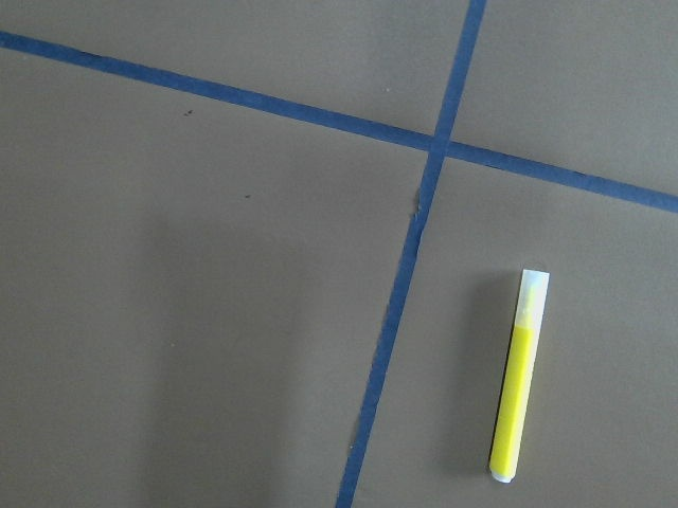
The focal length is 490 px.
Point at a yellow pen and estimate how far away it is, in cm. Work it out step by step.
Location: (517, 391)
Edges: (499, 481), (536, 271)
Size in pixels = √((536 - 499)² + (481 - 271)²) = 213 px
Actual size ≈ 13.3 cm
Distance = focal length · actual size / size in pixels = 490 · 13.3 / 213 = 30.6 cm
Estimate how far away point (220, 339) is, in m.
0.317
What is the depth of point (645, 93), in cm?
30.5
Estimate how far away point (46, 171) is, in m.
0.317
